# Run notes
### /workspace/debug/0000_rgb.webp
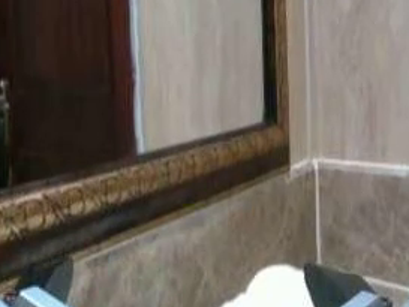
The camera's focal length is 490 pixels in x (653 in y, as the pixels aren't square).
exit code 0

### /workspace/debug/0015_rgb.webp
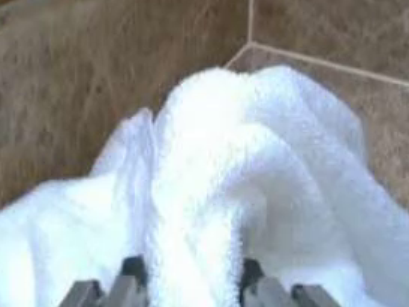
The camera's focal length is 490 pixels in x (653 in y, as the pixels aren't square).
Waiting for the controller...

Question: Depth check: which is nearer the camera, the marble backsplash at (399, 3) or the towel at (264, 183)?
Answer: The towel.

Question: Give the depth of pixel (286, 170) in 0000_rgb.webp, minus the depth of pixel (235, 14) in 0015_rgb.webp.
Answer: 0.156 m.

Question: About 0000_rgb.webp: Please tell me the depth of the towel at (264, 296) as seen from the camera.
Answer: 0.391 m.

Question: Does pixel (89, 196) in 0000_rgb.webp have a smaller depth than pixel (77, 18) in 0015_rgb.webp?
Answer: No.

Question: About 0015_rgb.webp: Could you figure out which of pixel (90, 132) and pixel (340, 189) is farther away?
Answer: Pixel (90, 132).

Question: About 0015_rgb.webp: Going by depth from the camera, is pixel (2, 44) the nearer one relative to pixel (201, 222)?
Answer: No.

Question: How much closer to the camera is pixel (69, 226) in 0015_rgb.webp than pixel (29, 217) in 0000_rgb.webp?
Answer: 0.128 m.

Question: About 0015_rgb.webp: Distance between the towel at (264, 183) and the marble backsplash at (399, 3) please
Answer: 0.339 m.

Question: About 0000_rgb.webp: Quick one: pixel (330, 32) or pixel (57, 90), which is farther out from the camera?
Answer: Pixel (57, 90).

